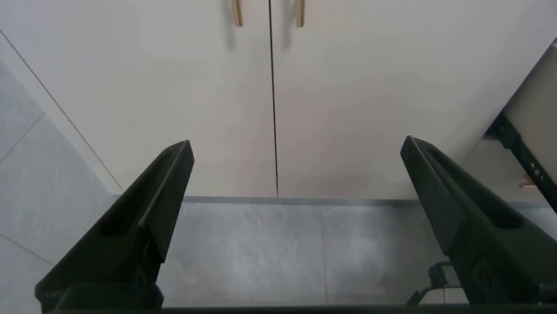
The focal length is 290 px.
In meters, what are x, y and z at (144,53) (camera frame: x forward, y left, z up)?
(0.442, 0.214, 0.168)

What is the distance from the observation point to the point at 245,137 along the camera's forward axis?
22.97 inches

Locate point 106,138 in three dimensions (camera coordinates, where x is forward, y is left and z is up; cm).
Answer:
(59.4, 36.8, 4.7)

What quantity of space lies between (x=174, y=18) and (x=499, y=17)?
457 millimetres

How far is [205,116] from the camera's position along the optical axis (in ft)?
1.777

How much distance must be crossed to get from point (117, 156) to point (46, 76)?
0.706ft

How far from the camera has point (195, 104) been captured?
518 mm

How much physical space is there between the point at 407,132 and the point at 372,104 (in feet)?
0.367

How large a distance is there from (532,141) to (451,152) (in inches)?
5.52

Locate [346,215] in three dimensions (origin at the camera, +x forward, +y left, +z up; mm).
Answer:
(861, -206, -169)

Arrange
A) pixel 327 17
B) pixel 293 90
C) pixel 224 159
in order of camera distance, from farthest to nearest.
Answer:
pixel 224 159, pixel 293 90, pixel 327 17

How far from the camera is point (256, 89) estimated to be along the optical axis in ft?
1.612

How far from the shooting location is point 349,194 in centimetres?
73.4

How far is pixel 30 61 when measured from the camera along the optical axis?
0.457 meters

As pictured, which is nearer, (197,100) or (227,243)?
(197,100)

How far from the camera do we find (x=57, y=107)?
53.3cm

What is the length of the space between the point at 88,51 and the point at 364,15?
424 millimetres

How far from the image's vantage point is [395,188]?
0.713 m

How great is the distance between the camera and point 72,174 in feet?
2.061

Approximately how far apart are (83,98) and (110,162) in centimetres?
19.5

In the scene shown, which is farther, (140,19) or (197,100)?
(197,100)

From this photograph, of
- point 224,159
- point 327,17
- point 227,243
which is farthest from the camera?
point 227,243
